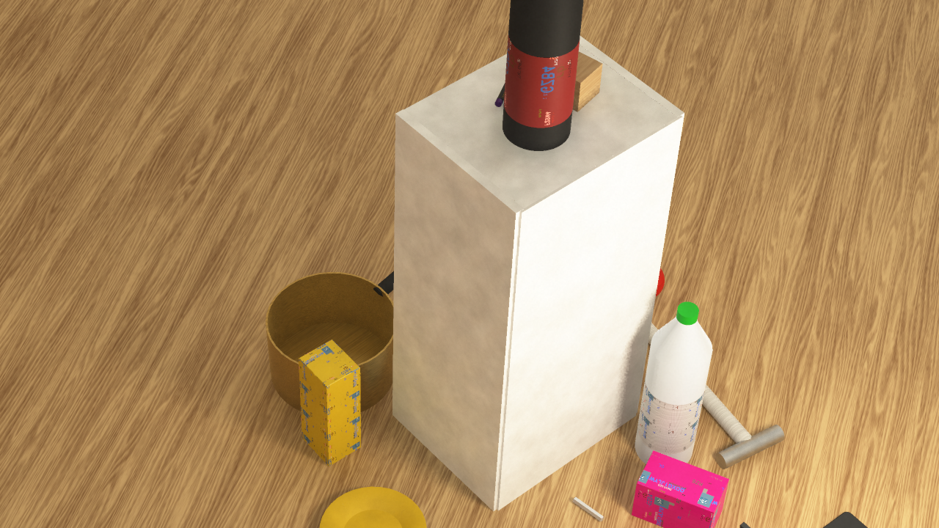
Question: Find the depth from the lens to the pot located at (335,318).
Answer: 302 cm.

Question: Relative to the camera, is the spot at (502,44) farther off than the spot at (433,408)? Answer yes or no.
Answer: Yes.

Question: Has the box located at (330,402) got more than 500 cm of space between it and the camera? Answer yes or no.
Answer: No.

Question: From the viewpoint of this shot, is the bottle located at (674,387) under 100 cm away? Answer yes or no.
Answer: No.

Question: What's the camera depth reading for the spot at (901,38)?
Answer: 358 cm.

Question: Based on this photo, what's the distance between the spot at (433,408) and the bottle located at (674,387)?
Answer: 35 cm.

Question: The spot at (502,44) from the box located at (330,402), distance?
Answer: 103 cm.

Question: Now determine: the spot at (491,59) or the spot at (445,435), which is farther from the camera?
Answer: The spot at (491,59).

